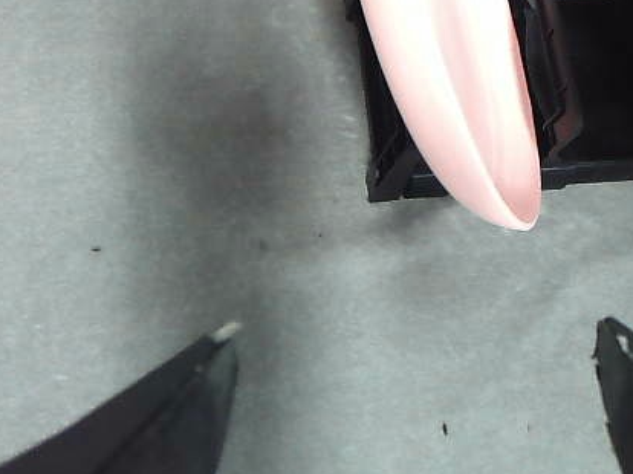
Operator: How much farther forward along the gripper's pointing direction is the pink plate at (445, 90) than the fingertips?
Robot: 4.5 inches
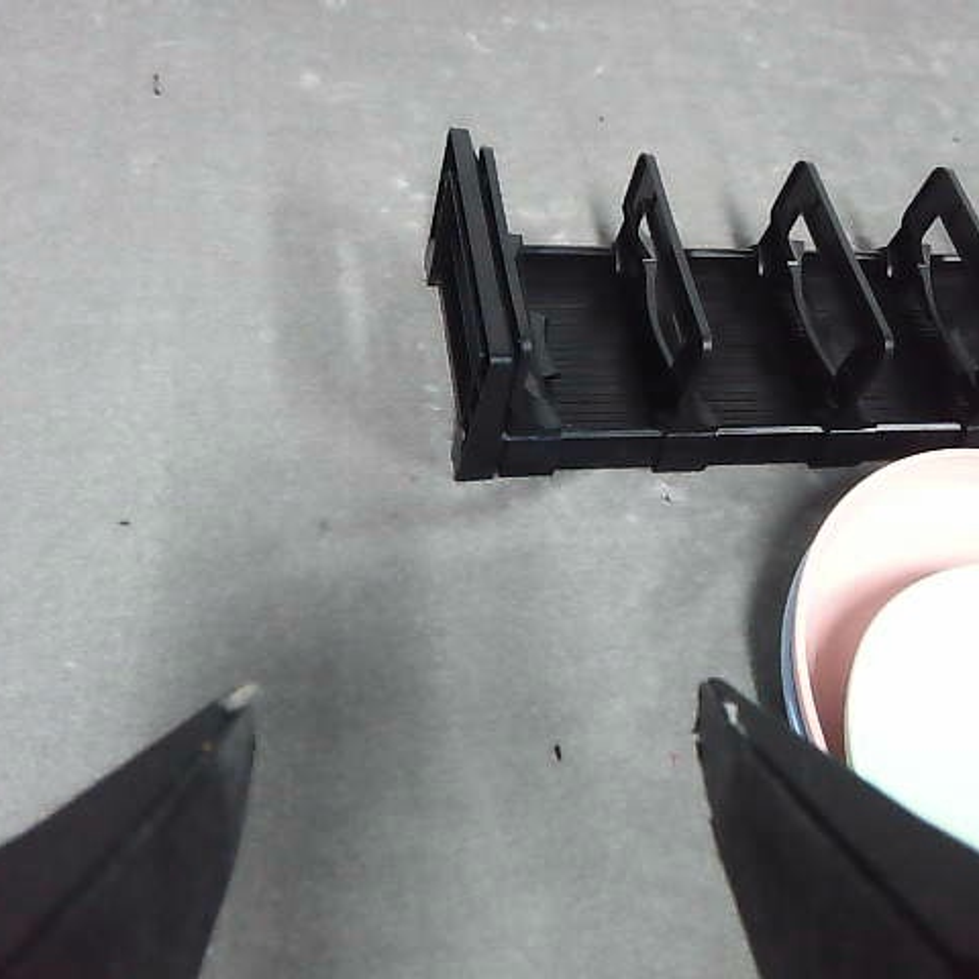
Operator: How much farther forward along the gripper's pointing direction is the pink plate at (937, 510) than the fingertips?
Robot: 10.2 inches
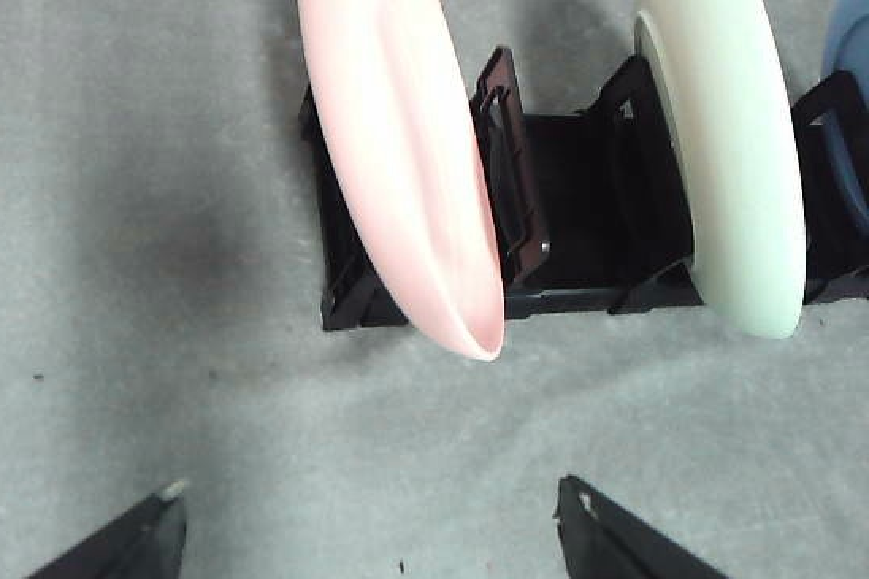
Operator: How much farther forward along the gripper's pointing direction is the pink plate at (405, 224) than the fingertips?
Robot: 4.5 inches
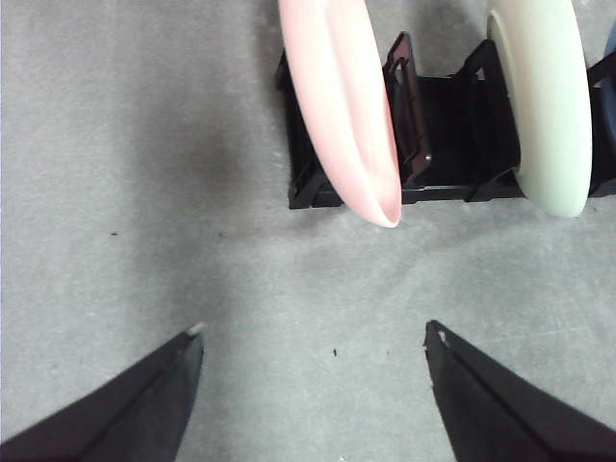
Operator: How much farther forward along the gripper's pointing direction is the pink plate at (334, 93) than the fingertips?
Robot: 4.4 inches
